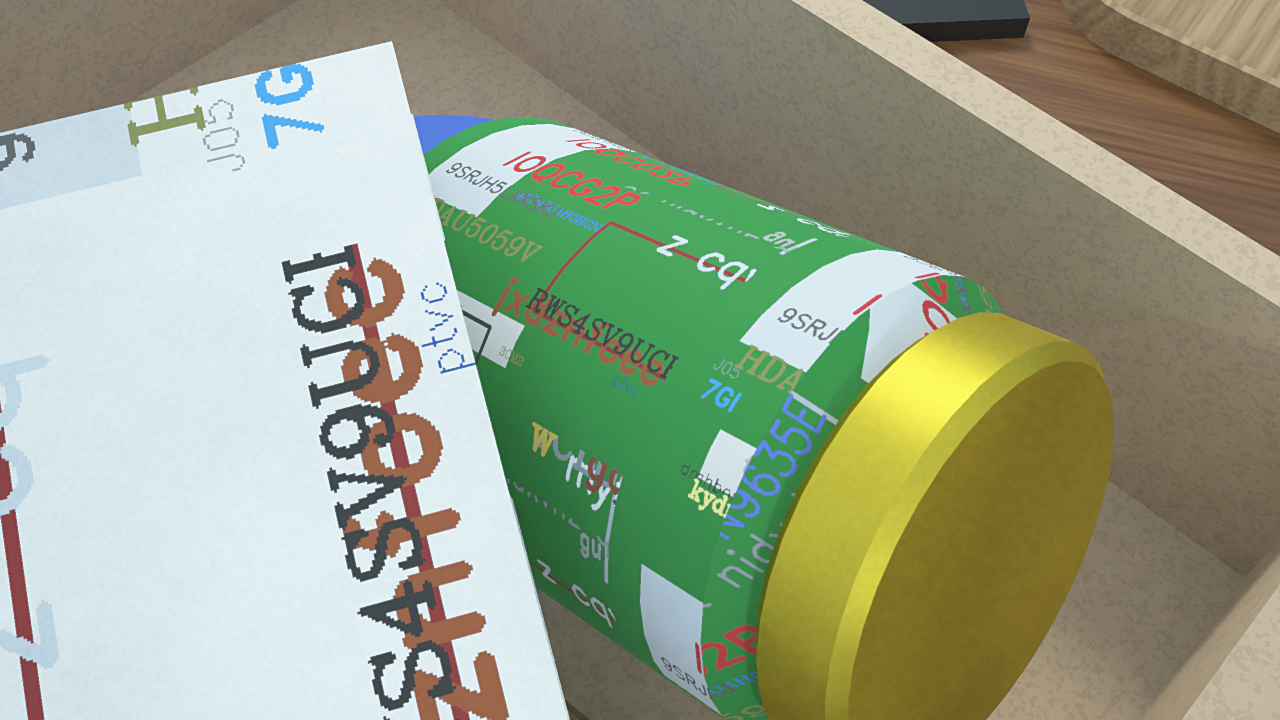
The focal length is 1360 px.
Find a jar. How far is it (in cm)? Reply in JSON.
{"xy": [766, 434], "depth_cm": 16.8}
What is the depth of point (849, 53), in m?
0.276
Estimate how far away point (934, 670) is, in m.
0.182
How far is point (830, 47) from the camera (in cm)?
27.9
